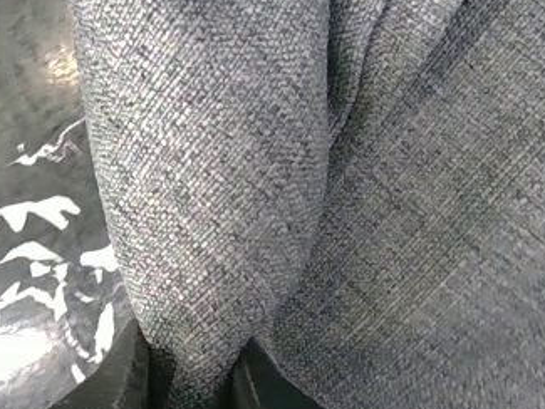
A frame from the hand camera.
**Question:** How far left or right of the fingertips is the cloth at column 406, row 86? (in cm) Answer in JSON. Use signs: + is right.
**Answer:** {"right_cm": 4.1}

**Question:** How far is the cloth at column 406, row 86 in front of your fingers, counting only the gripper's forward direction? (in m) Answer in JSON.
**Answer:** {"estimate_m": 0.024}

